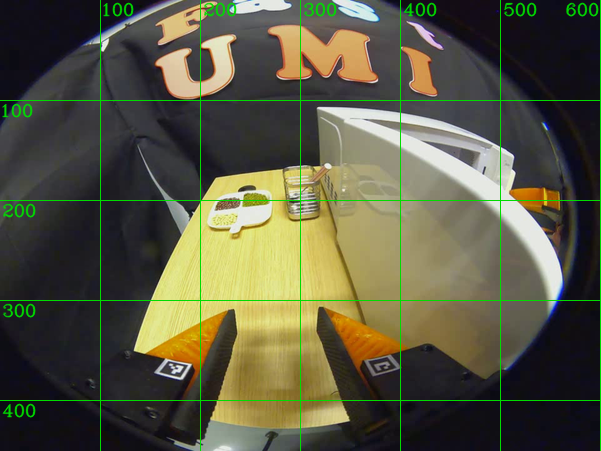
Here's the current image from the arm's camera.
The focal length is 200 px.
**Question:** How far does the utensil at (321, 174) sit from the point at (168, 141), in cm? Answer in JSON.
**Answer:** {"result_cm": 72.4}

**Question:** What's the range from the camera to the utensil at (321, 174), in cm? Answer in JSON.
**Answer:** {"result_cm": 35.6}

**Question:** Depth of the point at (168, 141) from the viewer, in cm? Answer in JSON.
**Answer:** {"result_cm": 64.7}

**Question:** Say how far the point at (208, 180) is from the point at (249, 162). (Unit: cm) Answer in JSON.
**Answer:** {"result_cm": 24.0}

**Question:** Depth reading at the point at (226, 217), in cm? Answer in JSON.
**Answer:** {"result_cm": 44.7}

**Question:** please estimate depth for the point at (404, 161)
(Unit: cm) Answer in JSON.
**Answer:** {"result_cm": 12.3}

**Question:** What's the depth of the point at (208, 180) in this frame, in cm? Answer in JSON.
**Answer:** {"result_cm": 82.3}

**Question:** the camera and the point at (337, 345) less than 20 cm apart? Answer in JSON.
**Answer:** {"result": true}

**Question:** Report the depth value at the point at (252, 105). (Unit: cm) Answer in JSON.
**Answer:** {"result_cm": 56.0}

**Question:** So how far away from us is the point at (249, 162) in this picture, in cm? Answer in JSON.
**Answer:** {"result_cm": 73.4}

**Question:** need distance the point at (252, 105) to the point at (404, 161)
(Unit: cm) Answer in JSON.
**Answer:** {"result_cm": 64.5}

